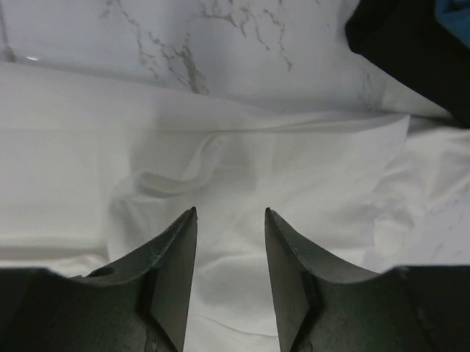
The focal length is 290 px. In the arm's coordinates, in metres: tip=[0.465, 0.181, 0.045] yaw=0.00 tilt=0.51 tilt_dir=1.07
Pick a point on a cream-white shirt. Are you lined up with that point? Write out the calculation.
Cream-white shirt: at (242, 169)
Going straight down, the gripper lands at: (218, 194)
Offset right in the image ≈ 0.015 m
Offset up in the image ≈ 0.015 m
Image right, in the arm's axes = (cos(yaw), sin(yaw)) = (cos(0.00), sin(0.00)) = (1.000, 0.000)
Image up, in the arm's axes = (-sin(yaw), cos(yaw)) = (0.000, 1.000)
Move = offset right × image right + offset up × image up = 0.015 × (1.000, 0.000) + 0.015 × (0.000, 1.000) = (0.015, 0.015) m
New position = tip + move = (0.465, 0.181) + (0.015, 0.015) = (0.480, 0.196) m
Distance to move = √(0.015² + 0.015²) = 0.021 m
Lined up (within 0.02 m)? 0.021 ≥ 0.02, so no
